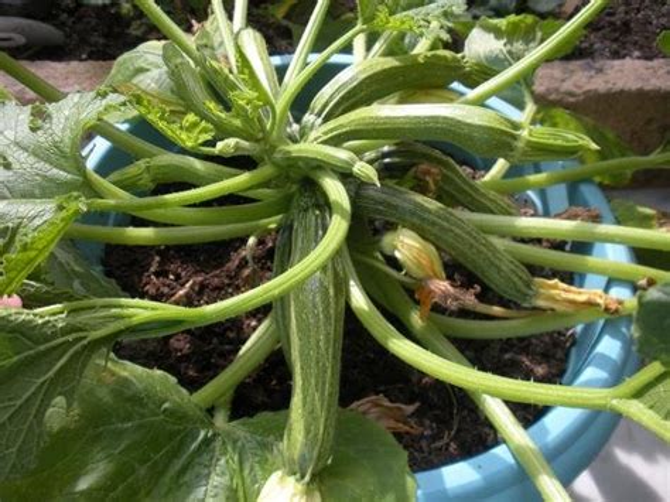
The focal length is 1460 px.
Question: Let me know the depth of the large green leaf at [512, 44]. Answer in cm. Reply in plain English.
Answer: 117.6 centimetres or so.

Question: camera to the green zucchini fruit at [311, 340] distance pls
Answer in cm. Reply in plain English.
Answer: Roughly 95.1 centimetres from the viewpoint.

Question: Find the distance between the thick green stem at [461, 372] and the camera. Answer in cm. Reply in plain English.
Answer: Roughly 91.1 centimetres from the viewpoint.

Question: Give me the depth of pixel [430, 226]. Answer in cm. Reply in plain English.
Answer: 102.2 centimetres, roughly.

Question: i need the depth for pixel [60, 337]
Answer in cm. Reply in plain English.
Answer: 86.4 centimetres, roughly.

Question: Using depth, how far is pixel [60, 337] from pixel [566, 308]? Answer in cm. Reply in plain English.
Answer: It's about 36.3 centimetres.

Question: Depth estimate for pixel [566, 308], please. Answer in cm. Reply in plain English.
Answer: Pixel [566, 308] sits about 102.4 centimetres away.

